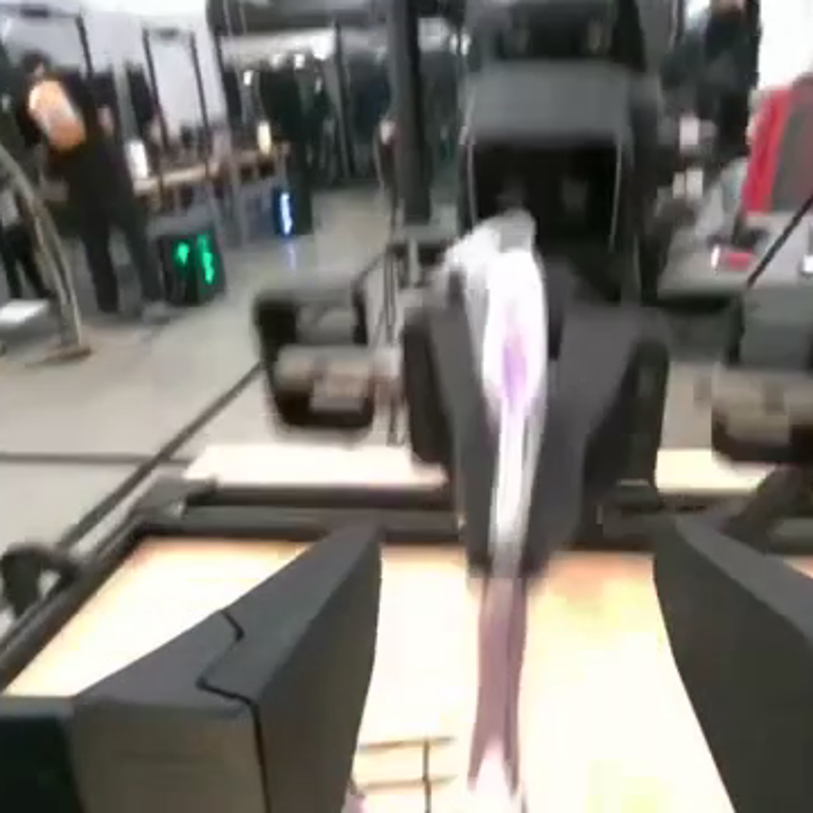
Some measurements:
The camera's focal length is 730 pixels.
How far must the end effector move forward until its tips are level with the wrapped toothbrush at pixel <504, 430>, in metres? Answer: 0.057
